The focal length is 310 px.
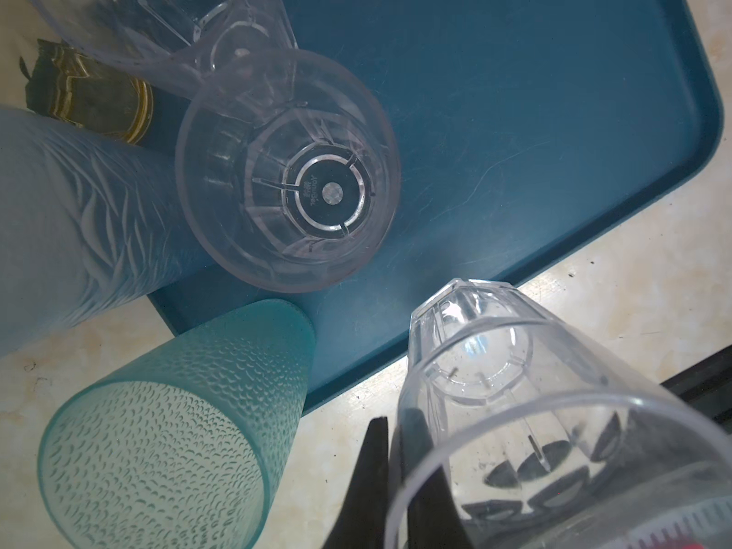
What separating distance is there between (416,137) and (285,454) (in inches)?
7.04

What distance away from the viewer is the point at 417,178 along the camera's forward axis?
0.660 feet

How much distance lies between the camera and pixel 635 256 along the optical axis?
0.20 m

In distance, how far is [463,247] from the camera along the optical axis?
0.21 meters

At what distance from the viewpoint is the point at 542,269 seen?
7.91 inches

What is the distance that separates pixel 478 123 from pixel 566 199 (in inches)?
3.07

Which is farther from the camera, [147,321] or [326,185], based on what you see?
[147,321]

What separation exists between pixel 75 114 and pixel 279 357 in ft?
0.65

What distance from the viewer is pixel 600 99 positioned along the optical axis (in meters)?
0.19

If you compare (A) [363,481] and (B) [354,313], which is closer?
(A) [363,481]

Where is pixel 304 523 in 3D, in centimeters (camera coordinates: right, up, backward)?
(-4.8, -18.5, -25.7)

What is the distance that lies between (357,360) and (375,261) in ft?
0.23

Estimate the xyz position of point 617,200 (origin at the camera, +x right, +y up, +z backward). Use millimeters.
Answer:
(174, 48, -196)

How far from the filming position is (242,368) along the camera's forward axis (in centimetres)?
13.1

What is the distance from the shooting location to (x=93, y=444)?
0.12 meters

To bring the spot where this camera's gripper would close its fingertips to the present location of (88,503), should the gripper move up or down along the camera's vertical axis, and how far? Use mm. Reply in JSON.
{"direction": "down", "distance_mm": 30}

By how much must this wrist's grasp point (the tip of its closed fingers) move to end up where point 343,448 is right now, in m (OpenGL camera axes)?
(-0.024, -0.078, -0.147)

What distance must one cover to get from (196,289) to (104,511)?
124 millimetres

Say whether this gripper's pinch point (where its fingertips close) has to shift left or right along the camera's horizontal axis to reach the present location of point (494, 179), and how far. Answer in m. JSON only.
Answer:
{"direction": "right", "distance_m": 0.078}

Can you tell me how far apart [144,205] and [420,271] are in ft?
0.50

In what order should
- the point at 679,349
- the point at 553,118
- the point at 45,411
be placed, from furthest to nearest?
the point at 45,411
the point at 679,349
the point at 553,118

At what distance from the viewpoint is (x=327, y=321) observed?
0.22m

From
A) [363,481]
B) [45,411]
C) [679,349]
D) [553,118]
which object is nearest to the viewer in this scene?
[363,481]

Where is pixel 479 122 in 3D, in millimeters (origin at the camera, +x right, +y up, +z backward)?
(75, 94, -193)

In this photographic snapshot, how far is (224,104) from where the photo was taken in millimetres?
124

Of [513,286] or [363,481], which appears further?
[513,286]

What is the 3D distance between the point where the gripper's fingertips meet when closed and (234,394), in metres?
0.06
